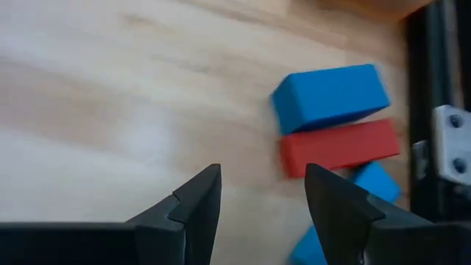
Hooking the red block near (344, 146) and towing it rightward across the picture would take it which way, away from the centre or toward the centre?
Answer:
Away from the centre.
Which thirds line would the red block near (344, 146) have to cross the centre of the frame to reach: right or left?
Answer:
Left.
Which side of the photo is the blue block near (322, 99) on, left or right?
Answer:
Right.
